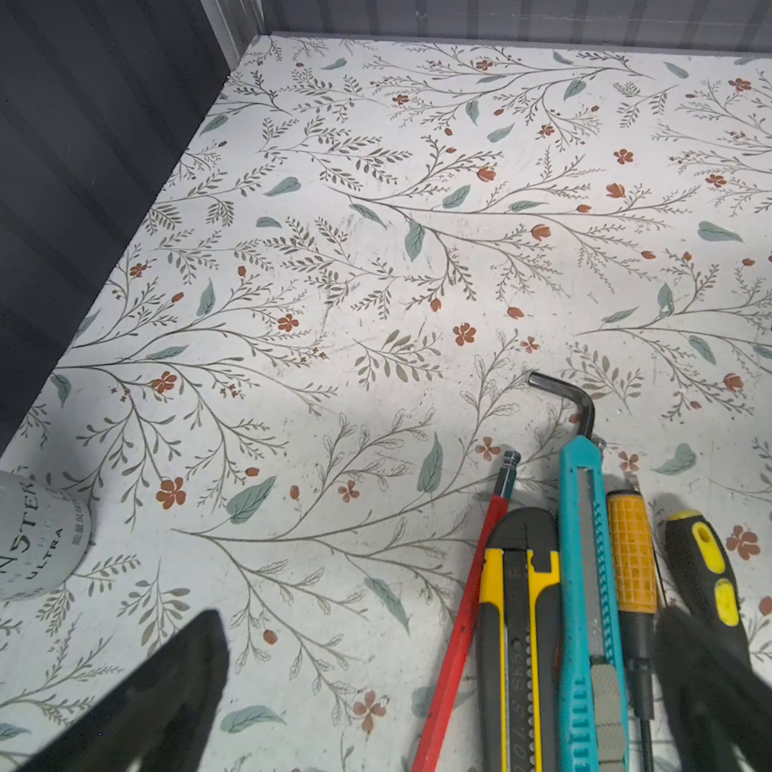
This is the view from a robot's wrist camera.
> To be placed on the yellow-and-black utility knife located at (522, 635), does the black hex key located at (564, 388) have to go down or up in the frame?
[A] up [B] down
[B] down
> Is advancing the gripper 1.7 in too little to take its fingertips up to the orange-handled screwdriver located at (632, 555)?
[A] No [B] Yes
[B] Yes
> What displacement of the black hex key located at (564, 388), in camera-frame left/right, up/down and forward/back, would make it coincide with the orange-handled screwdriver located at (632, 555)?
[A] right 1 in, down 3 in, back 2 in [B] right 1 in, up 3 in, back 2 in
[A] right 1 in, down 3 in, back 2 in
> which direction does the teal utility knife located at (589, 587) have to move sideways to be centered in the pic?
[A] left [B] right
[A] left
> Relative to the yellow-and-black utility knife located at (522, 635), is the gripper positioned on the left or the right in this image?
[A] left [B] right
[A] left
